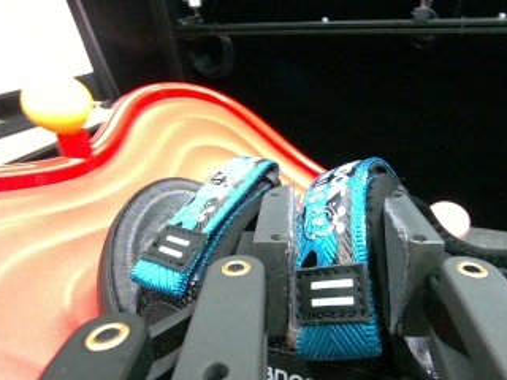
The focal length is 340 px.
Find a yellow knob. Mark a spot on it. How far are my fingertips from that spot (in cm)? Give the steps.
Where the fingertips would meet: pixel (333, 209), depth ~ 11.2 cm
Yellow knob: pixel (56, 103), depth ~ 18.2 cm
Ahead = object depth - fingertip depth = 18.2 - 11.2 = 7.0 cm
Right of the fingertips ~ -14.2 cm
Down from the fingertips ~ -5.2 cm
Distance = sqrt(ahead**2 + right**2 + down**2) = sqrt(7.0**2 + (-14.2)**2 + (-5.2)**2) = 16.7 cm
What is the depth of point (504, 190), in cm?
136.1
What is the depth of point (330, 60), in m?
1.296
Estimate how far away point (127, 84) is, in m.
1.540
